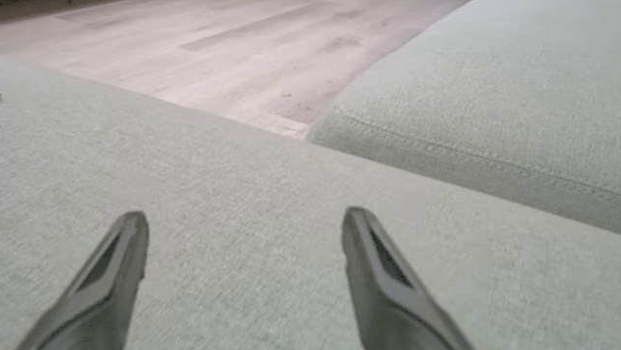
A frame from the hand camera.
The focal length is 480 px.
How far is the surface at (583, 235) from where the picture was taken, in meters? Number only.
0.273

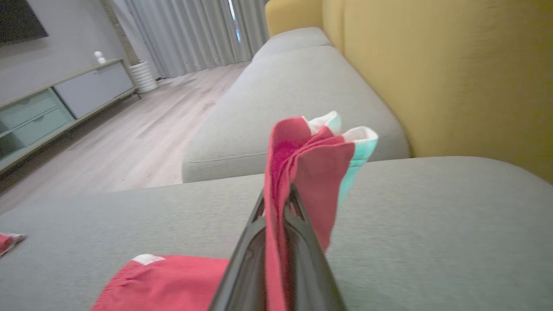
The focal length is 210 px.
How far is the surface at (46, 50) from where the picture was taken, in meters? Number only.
1.936

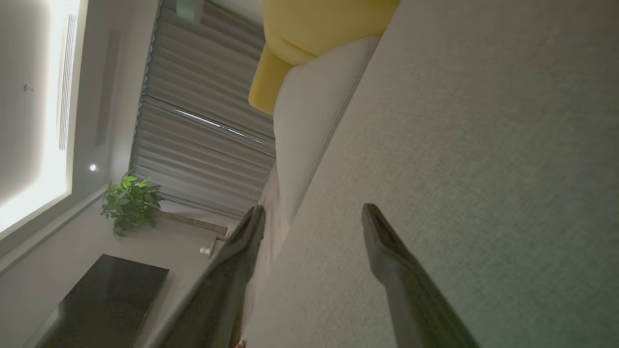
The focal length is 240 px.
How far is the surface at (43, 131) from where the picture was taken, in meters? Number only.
2.299

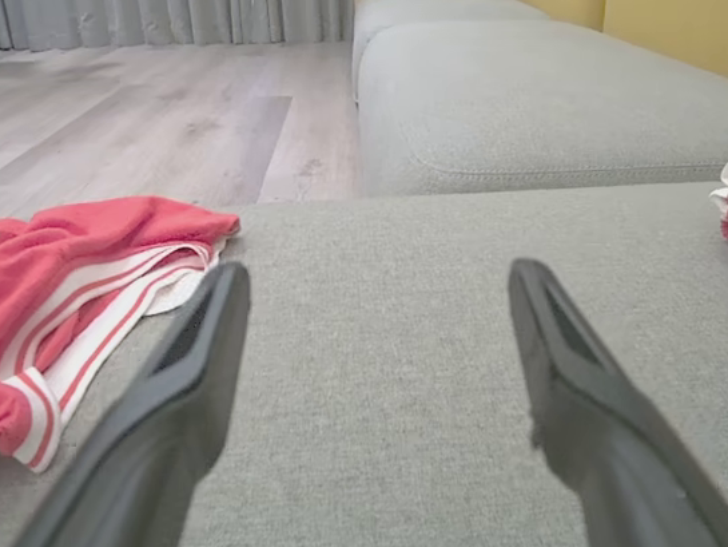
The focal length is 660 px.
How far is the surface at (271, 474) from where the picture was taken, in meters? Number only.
0.244

